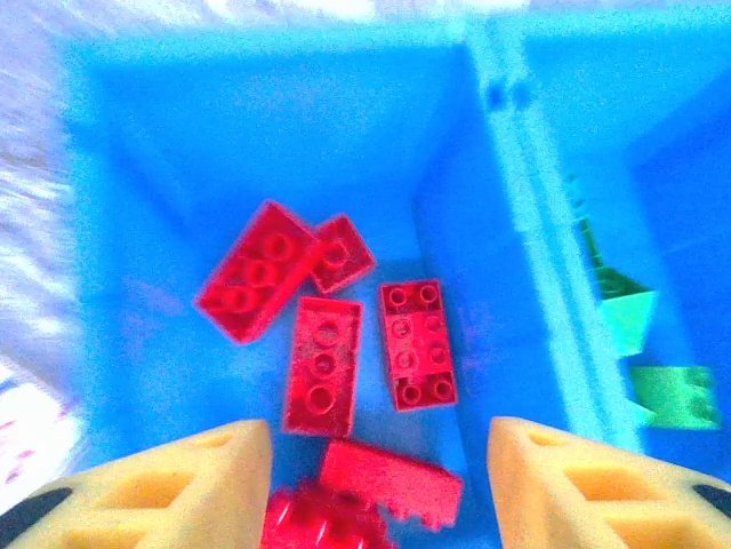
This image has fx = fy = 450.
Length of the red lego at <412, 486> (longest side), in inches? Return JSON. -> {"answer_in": 2.5}
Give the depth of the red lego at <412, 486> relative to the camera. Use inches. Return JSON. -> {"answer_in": 7.8}
